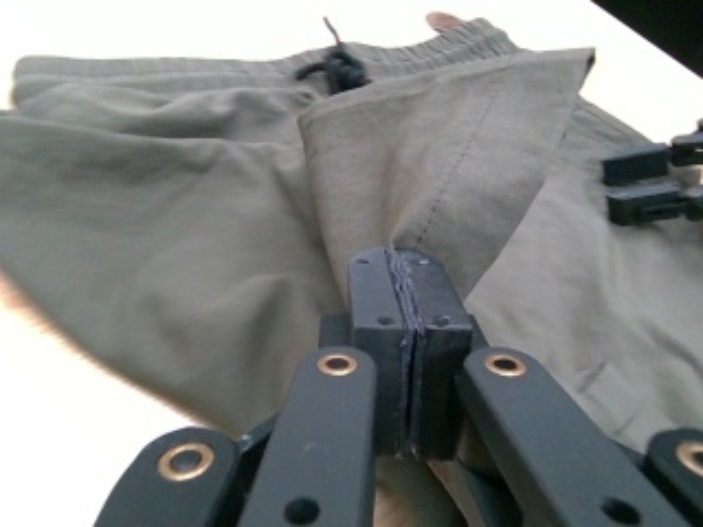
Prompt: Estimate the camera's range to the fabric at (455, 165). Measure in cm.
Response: ~14.8cm.

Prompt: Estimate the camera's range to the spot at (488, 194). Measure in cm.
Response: ~14.3cm.

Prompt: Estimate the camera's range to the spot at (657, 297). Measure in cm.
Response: ~28.2cm.

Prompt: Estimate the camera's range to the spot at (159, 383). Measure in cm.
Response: ~19.2cm.

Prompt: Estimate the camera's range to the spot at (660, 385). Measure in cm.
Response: ~24.2cm.

